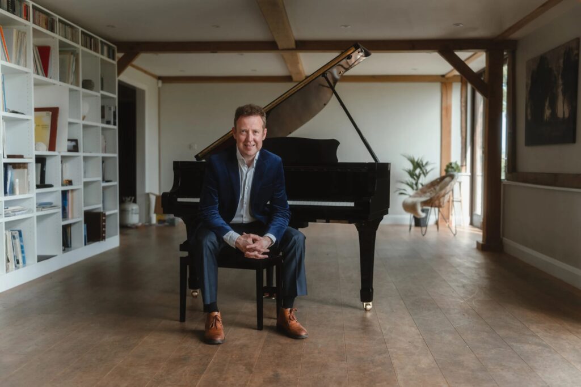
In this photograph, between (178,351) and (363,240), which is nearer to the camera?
(178,351)

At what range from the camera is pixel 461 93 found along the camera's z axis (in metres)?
8.98

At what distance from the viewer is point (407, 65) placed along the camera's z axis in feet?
26.8

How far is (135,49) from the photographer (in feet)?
21.2

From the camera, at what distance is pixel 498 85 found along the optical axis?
20.3ft

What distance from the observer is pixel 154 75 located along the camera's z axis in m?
9.13

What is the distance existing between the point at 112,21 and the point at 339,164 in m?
3.21

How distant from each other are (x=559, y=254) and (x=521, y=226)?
3.18 feet

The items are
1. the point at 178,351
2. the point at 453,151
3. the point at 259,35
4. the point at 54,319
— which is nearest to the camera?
the point at 178,351

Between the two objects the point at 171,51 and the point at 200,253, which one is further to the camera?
the point at 171,51

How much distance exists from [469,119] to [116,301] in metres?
6.69

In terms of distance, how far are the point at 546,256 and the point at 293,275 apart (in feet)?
9.84

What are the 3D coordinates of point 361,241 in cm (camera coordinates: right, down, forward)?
(43, 29, 343)

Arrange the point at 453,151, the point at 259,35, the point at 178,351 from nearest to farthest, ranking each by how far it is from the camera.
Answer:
the point at 178,351, the point at 259,35, the point at 453,151

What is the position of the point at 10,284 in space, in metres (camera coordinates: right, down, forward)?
(-2.11, 0.69, 4.25)

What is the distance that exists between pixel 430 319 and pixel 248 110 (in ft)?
5.43

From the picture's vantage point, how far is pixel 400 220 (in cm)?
927

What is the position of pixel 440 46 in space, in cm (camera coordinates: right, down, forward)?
(167, -163, 628)

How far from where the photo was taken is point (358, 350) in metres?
2.83

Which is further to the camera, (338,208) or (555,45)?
(555,45)

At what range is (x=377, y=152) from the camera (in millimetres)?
9312

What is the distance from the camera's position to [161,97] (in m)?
9.46

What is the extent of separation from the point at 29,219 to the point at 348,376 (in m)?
3.25
